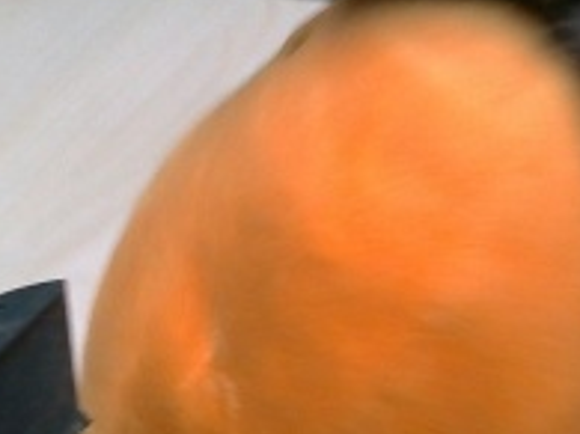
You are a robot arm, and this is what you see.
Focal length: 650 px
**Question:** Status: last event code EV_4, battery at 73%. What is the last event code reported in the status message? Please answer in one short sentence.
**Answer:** The last event code reported is EV_4.

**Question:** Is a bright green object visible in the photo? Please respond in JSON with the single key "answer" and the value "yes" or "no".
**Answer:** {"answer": "no"}

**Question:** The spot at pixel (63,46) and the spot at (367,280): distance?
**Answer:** 34.4 centimeters

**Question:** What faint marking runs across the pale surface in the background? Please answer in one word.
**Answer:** Streaks

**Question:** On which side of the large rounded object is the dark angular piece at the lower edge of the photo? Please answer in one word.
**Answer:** Left

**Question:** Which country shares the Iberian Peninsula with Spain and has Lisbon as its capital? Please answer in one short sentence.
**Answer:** The country is Portugal.

